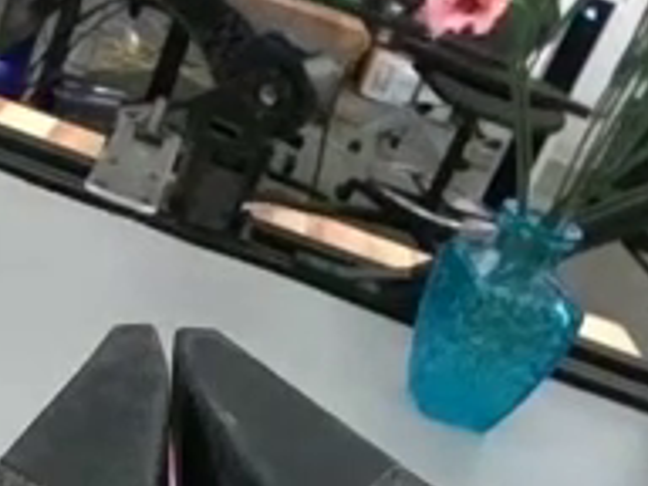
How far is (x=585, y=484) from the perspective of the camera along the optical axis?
0.664 metres

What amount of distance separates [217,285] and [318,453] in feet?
2.027

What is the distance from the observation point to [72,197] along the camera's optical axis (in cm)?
72.2

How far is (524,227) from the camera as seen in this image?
2.128 ft

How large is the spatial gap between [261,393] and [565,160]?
565 mm

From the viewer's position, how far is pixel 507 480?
2.062ft

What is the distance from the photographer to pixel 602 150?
60.6 centimetres

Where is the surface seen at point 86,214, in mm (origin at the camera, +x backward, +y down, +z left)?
(-708, -19, 157)

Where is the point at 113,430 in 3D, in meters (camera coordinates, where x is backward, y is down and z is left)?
(-0.080, 0.014, 0.016)

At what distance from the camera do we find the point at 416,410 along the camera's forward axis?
0.656 metres

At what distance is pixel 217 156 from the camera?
2.402ft

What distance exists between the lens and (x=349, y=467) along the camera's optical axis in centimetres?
7.8

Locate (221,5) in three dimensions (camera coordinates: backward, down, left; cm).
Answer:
(-71.4, -15.6, 6.8)

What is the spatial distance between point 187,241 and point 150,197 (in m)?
0.045

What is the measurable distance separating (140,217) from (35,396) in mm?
251

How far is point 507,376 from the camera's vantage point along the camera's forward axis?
64.9 centimetres
